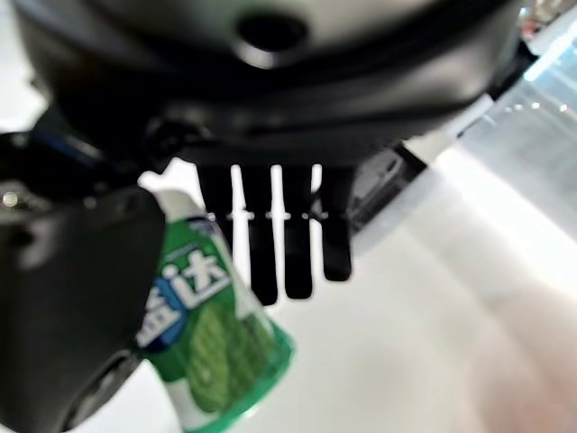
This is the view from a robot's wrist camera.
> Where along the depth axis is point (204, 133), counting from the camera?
0.06 meters
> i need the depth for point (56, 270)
0.05 meters
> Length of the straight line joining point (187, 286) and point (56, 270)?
0.05 meters
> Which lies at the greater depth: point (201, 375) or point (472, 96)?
Point (201, 375)
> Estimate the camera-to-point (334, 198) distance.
0.11 meters
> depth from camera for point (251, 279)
0.12 meters
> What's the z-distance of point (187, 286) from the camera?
0.09 meters
